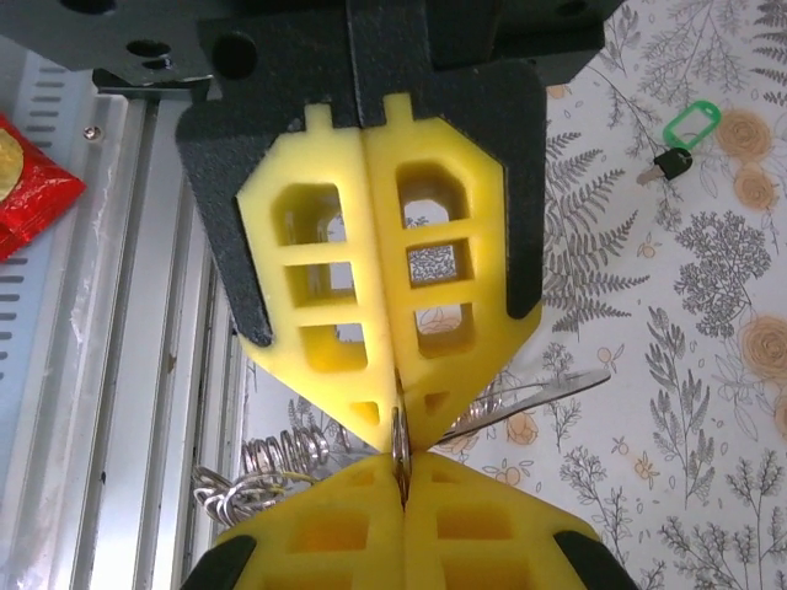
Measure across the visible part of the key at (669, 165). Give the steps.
True span ≈ 4.0 cm
Edges: (638, 183), (689, 154)
Span in the image = sqrt((689 - 638)^2 + (183 - 154)^2) = 59 px
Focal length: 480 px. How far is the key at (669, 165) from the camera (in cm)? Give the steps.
Depth = focal length * true span / span in the image = 480 * 4.0 / 59 = 32.5 cm
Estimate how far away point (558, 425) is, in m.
0.264
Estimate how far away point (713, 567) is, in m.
0.248
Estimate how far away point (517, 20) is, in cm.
8.8
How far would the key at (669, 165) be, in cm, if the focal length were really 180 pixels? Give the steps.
Depth = focal length * true span / span in the image = 180 * 4.0 / 59 = 12.2 cm
